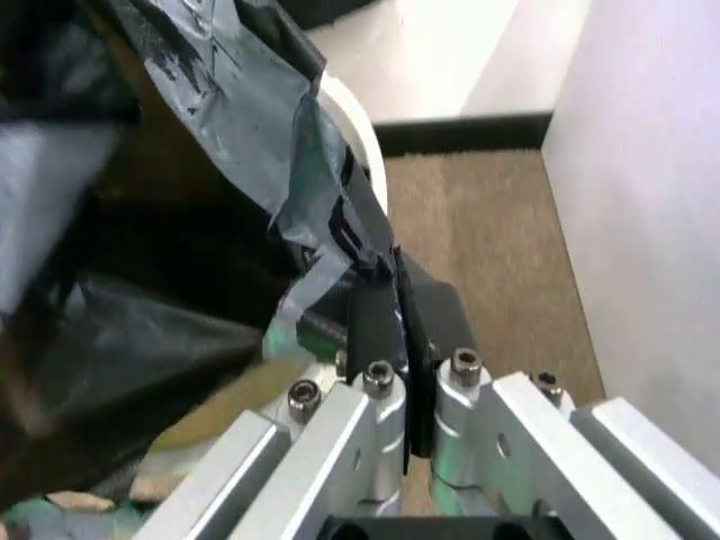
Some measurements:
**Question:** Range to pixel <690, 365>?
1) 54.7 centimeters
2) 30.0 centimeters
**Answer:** 2

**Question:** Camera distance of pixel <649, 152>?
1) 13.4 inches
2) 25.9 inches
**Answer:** 1

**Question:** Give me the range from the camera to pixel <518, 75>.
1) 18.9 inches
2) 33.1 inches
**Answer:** 1

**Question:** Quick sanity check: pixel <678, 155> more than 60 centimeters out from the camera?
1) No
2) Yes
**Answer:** 1

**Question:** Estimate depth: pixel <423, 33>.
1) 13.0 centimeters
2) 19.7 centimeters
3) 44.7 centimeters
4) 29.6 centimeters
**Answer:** 3

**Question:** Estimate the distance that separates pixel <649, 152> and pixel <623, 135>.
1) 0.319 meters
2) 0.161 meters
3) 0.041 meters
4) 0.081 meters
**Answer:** 3

